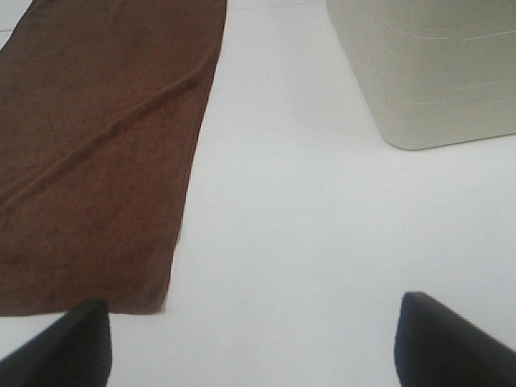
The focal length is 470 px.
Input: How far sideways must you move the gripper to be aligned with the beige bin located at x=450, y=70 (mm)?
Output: 173 millimeters to the right
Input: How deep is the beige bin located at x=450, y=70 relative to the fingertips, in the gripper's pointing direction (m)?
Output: 0.303 meters
